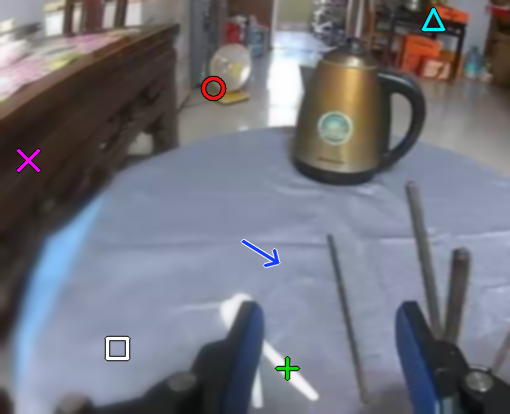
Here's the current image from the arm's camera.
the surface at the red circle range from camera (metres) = 3.041
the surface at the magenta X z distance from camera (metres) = 0.418
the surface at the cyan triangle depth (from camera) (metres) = 3.367
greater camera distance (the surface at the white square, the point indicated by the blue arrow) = point indicated by the blue arrow
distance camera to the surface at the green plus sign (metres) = 0.338
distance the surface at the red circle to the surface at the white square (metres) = 2.926
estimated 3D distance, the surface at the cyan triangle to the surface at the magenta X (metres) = 4.168
